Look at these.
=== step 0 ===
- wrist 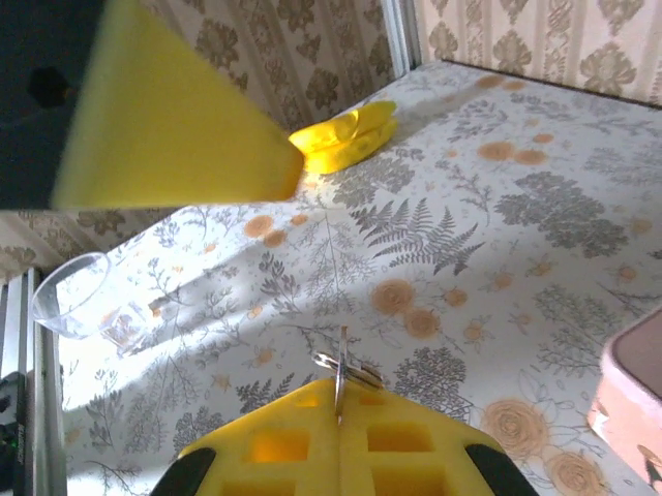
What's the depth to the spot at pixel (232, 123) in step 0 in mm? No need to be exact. About 72 millimetres from the camera.
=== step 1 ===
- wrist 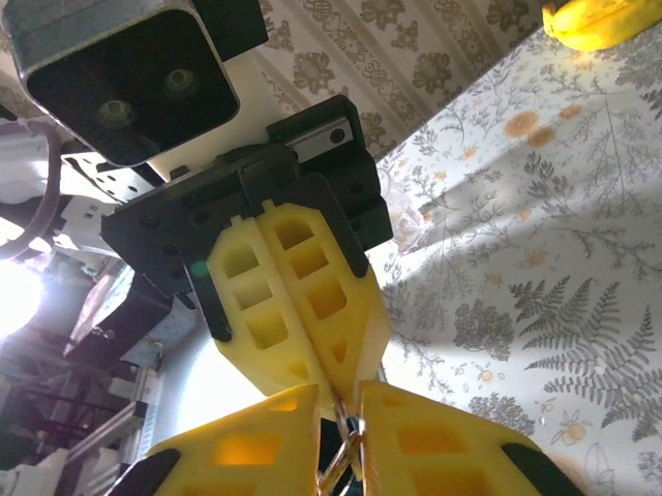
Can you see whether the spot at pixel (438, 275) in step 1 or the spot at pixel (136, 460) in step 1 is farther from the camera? It would be the spot at pixel (136, 460) in step 1.
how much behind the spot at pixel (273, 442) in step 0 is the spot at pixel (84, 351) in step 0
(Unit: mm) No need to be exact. 374 millimetres more distance.
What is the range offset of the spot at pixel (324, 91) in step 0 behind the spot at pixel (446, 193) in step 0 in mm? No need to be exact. Roughly 268 millimetres.
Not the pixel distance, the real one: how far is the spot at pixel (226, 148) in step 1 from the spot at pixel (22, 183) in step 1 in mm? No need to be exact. approx 268 millimetres
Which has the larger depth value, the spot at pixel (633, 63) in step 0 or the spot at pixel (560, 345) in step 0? The spot at pixel (633, 63) in step 0 is further away.
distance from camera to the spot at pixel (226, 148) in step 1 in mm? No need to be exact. I'd estimate 152 millimetres.
